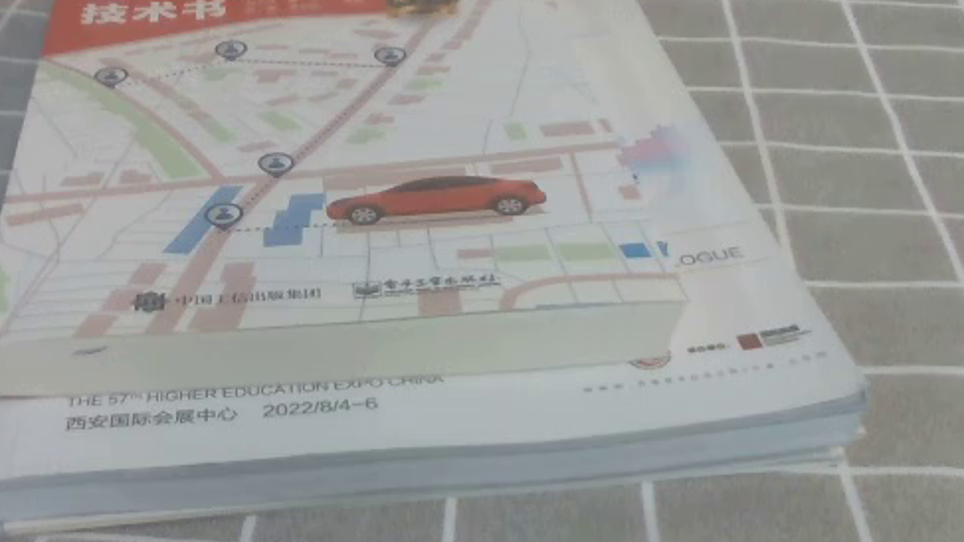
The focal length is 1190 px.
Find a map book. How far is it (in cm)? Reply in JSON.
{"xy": [313, 161], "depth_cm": 34.1}
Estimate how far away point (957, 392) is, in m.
0.318
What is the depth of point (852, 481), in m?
0.296
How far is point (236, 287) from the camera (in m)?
0.299
